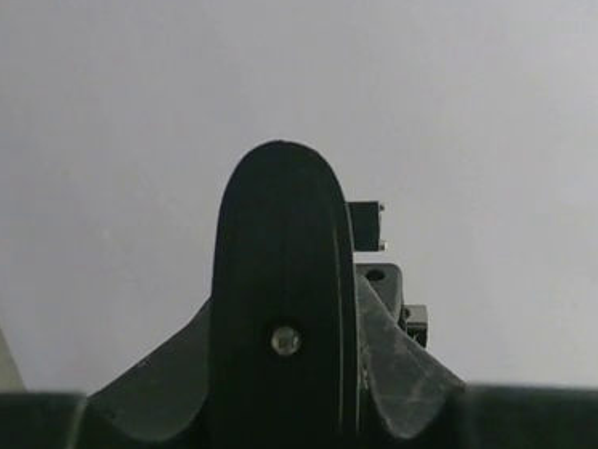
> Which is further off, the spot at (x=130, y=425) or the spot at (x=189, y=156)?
spot at (x=189, y=156)
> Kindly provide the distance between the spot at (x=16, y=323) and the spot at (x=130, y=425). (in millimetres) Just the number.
737
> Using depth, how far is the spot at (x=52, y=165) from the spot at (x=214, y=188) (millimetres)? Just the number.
174
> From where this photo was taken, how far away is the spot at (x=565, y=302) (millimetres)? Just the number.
772
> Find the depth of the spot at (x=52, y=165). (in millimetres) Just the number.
740
